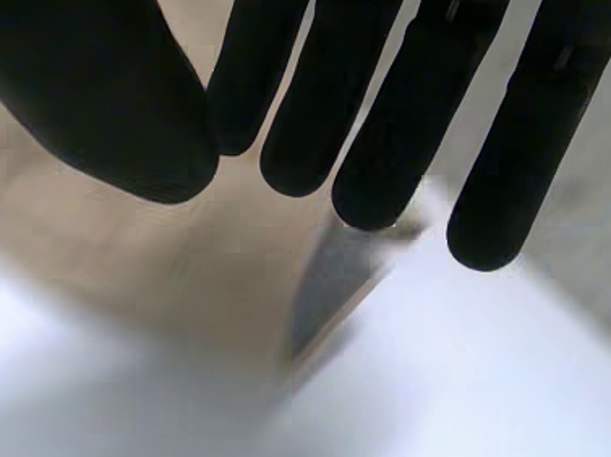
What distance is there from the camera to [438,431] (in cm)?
36.2

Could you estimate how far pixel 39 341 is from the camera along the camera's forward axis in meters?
0.28

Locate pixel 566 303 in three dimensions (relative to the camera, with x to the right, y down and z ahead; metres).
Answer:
(0.223, 0.065, 0.551)

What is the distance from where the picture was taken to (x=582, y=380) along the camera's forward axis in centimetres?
47.5

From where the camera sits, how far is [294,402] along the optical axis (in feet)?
1.07

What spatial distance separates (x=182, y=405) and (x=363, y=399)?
0.351ft

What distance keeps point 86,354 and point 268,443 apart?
95mm

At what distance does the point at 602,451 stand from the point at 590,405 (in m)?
0.04

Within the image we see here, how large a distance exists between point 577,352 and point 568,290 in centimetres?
7.3

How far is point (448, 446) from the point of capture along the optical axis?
0.36m

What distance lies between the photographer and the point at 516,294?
0.51 m

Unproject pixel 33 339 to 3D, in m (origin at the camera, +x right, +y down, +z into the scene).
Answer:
(-0.122, 0.050, 0.281)

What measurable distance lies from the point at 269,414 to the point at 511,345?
21.9 cm

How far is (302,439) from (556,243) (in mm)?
344

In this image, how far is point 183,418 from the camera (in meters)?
0.29

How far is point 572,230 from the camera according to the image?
0.55 metres

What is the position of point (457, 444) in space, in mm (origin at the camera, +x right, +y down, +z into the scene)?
(87, 123, 363)

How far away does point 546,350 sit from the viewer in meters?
0.48
